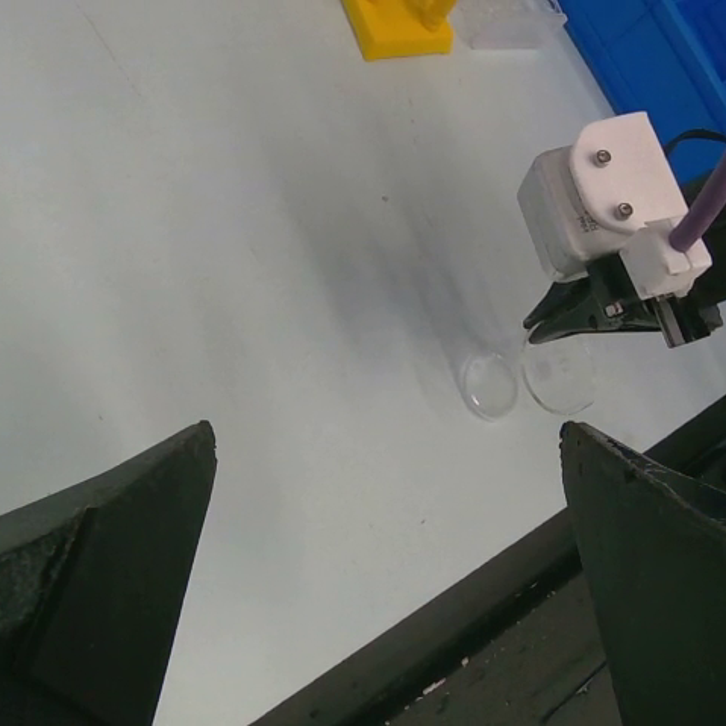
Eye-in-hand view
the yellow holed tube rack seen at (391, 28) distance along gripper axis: 37.7 cm
